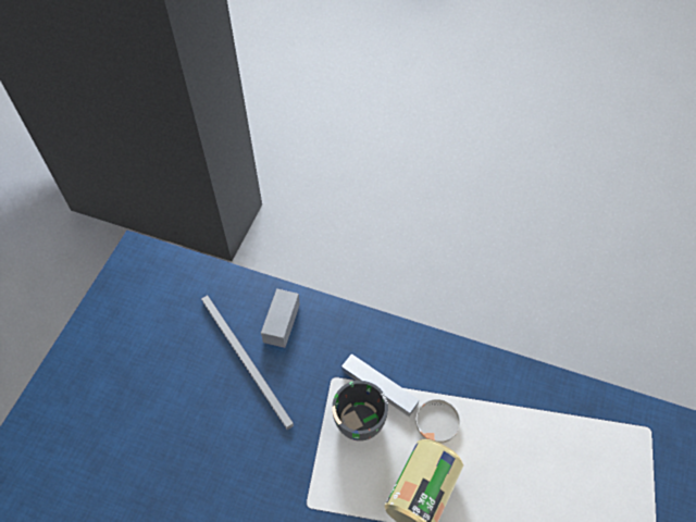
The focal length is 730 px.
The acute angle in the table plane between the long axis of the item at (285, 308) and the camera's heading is 15 deg.
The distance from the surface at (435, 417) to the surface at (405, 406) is 2.0 inches.
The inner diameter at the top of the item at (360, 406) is 2.9 inches.
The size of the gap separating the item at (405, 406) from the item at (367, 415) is 0.5 inches.
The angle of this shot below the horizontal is 57 deg.
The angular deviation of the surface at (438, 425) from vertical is 90 deg.
